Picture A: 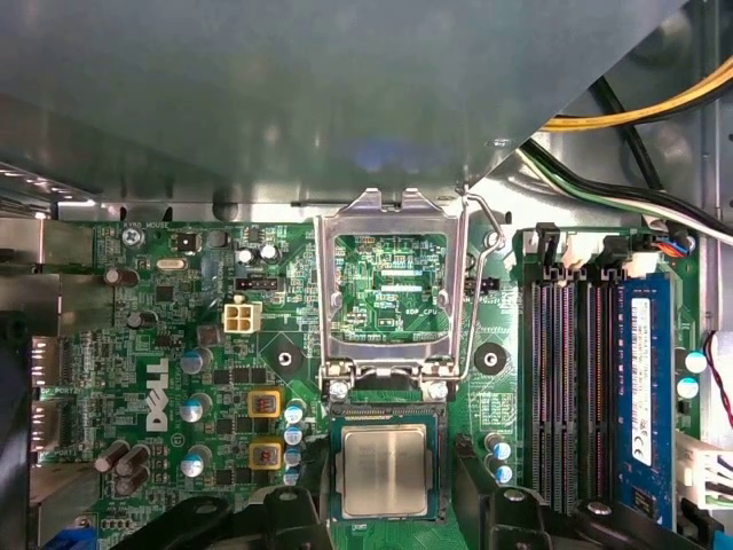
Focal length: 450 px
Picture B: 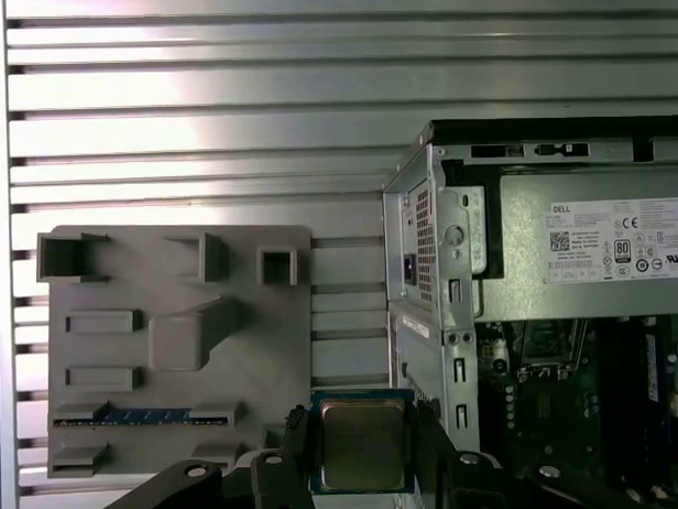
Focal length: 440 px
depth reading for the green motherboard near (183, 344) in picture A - 16.5 cm
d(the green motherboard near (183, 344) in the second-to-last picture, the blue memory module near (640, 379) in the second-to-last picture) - 15.8 cm
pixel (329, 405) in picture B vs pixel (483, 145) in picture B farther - Pixel (483, 145) in picture B
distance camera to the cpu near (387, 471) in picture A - 15.7 cm
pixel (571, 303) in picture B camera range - 22.6 cm
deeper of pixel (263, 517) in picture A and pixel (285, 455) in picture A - Pixel (285, 455) in picture A
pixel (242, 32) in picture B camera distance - 38.1 cm
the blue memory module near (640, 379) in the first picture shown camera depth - 14.8 cm
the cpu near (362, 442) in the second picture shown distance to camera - 14.8 cm
